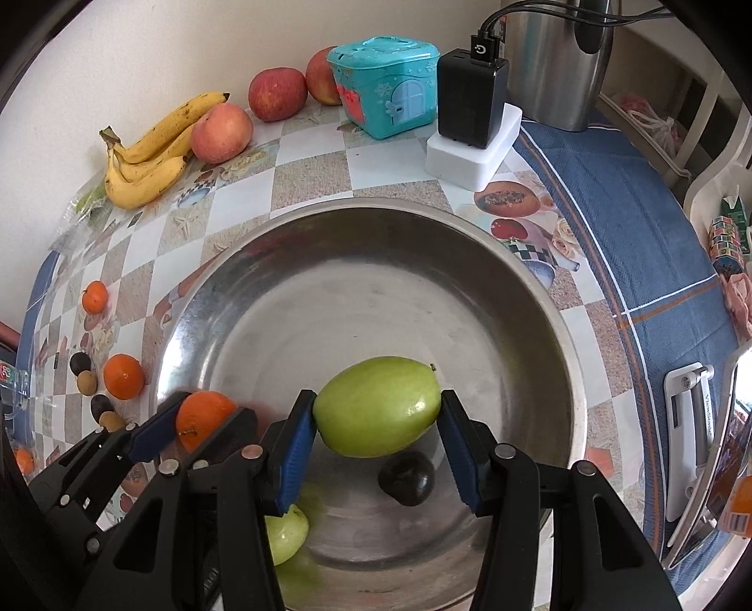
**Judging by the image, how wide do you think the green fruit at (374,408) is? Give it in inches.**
My estimate is 1.9in.

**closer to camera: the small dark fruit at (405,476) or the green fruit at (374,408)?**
The green fruit is closest.

